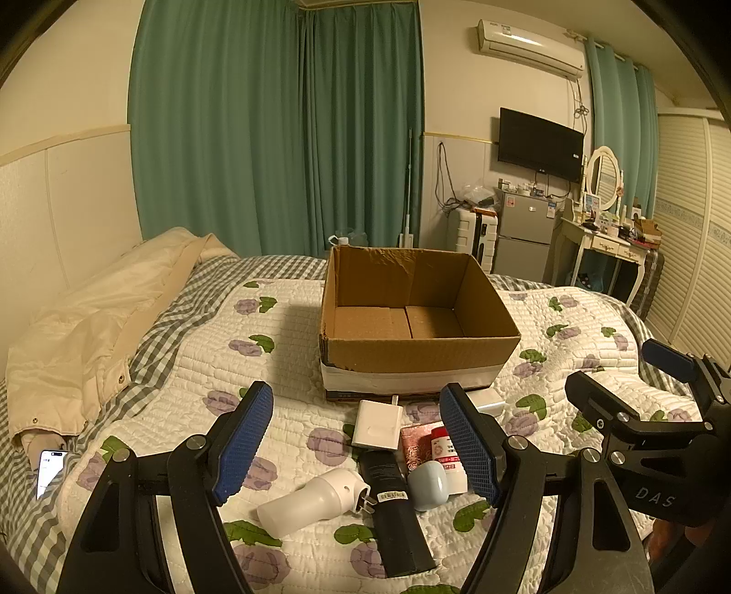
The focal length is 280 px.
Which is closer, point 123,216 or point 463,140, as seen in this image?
point 123,216

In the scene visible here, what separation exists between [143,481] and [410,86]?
2397 mm

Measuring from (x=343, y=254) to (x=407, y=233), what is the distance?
6.226 feet

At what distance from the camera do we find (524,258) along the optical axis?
162.2 centimetres

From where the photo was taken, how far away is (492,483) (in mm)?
67

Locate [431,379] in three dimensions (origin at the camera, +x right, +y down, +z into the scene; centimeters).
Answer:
(8.3, 7.2, 29.3)

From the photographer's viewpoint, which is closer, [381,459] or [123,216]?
[381,459]

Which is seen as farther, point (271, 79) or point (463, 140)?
point (463, 140)

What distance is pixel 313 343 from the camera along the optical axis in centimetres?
39.8

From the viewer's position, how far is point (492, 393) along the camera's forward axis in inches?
12.50

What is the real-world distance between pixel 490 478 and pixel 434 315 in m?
0.400

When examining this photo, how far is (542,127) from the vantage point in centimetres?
137.7

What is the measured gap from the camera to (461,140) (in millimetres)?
1688

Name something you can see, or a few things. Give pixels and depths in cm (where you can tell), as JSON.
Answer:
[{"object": "cream jacket", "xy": [92, 329]}, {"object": "reddish packet", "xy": [413, 446], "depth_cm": 28.1}, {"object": "white square charger", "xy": [378, 423], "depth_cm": 28.6}, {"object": "lit phone", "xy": [50, 470]}, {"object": "black tube", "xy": [392, 502], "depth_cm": 21.2}, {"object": "red-capped white bottle", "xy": [445, 449], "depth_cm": 25.1}]

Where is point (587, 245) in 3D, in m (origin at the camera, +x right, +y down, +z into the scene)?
(1.560, -0.453, 1.366)

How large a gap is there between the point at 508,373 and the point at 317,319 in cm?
30.4

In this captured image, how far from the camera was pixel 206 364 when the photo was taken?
0.317 metres

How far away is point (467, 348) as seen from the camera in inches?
10.49
